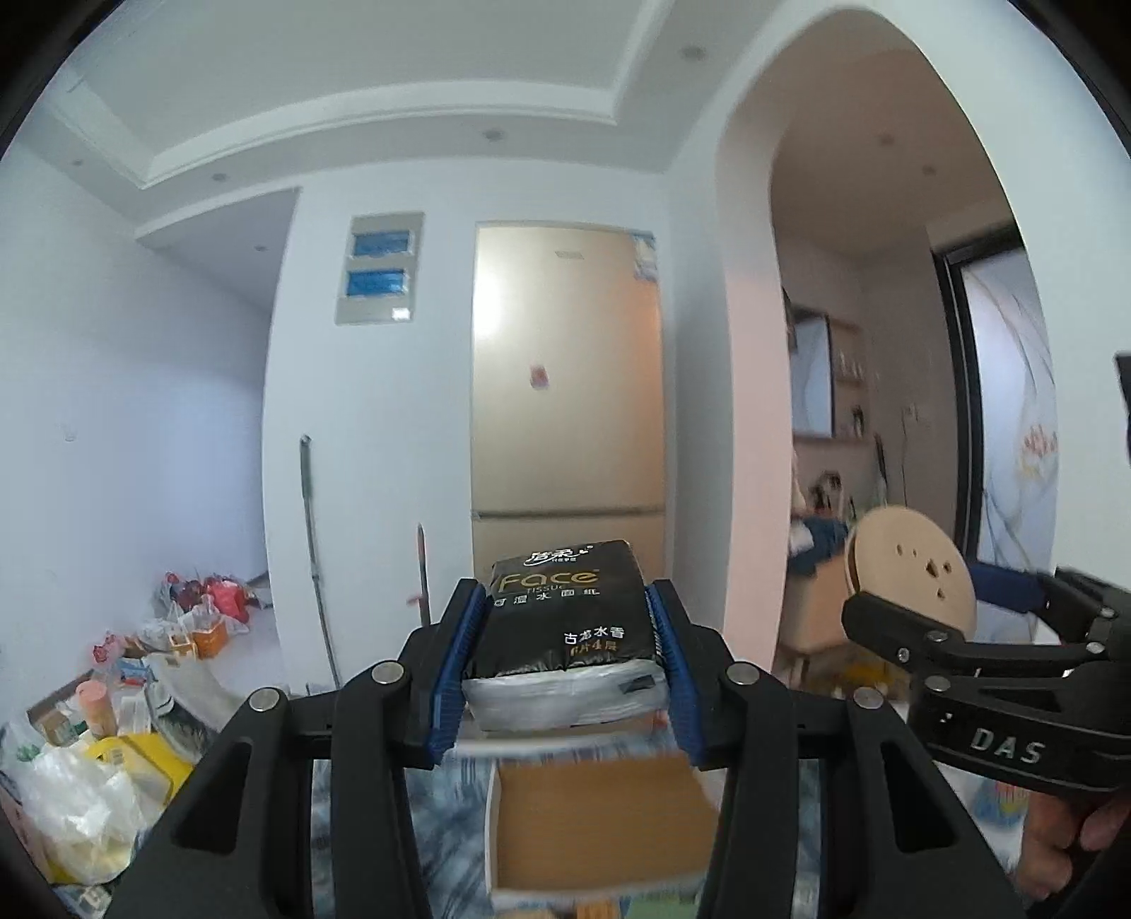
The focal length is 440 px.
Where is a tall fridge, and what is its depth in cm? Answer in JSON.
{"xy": [567, 390], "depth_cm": 112.3}
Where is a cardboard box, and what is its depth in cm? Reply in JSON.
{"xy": [587, 830], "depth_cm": 32.9}
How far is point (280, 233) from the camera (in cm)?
184.7
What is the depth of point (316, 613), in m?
1.52
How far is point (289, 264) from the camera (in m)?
1.44
